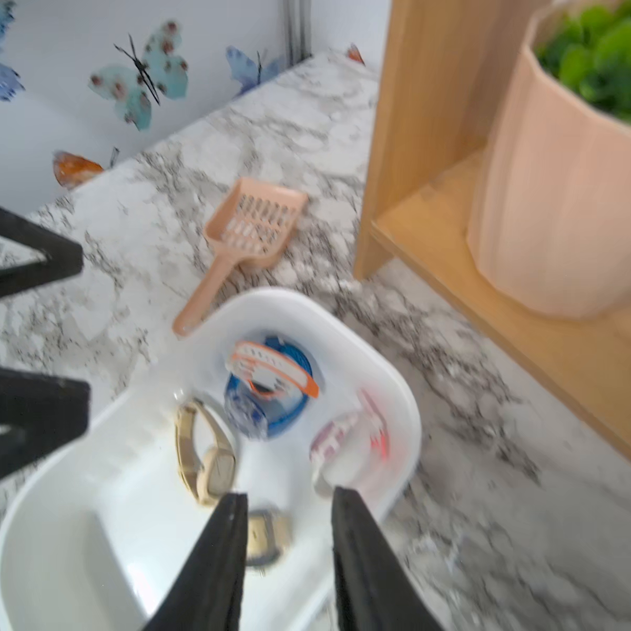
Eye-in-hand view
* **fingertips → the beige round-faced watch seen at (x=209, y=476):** 16.1 centimetres
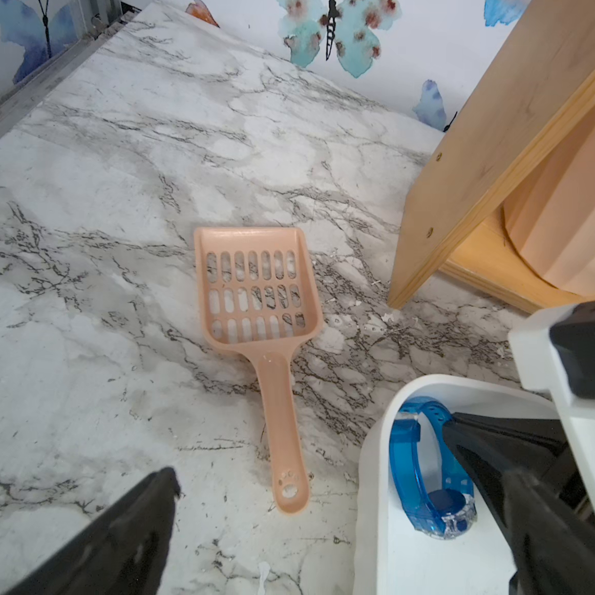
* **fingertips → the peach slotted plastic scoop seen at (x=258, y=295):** 20.1 centimetres
